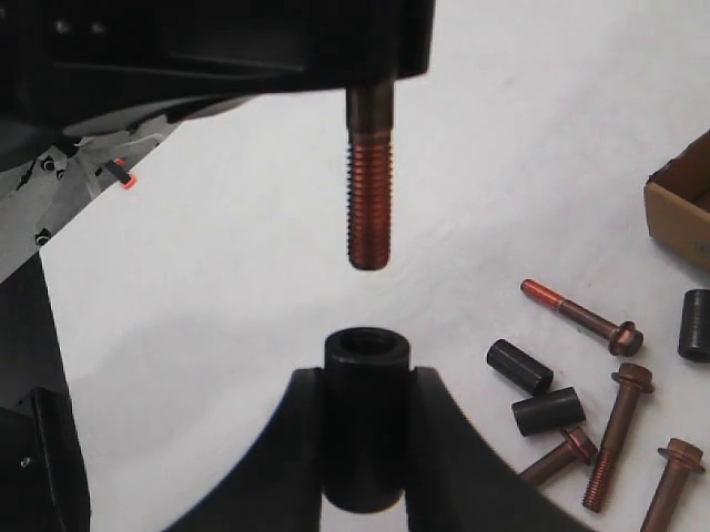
The estimated depth of pixel (x=650, y=335) from the camera is 29 cm.
Seen from the camera, pixel (x=599, y=140) lies at a depth of 38 cm.
In camera coordinates, pixel (x=525, y=118) has a depth of 42 cm.
Pixel (x=544, y=134) appears at a camera distance of 40 cm.
The range from the camera to pixel (x=550, y=278) is 34 cm.
